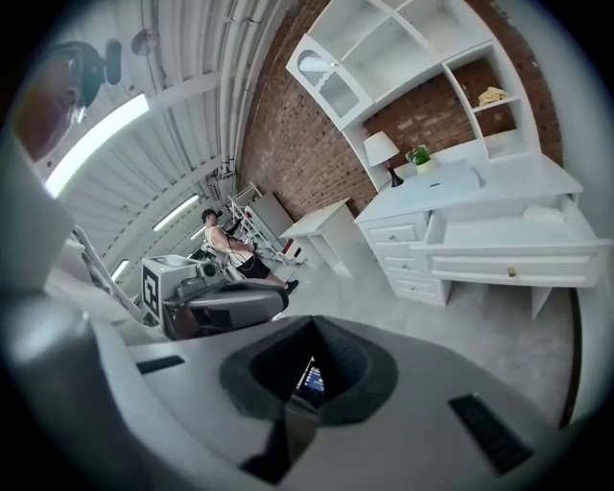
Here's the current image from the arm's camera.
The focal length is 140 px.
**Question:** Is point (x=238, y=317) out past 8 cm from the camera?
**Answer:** yes

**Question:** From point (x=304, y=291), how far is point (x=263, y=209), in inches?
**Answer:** about 60.9 in

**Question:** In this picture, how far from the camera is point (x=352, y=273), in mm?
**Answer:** about 1552 mm

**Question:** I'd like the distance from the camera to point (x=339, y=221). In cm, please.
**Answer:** about 146.3 cm

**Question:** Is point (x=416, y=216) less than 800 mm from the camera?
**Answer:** yes

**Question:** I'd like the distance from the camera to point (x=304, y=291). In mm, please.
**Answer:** about 1965 mm

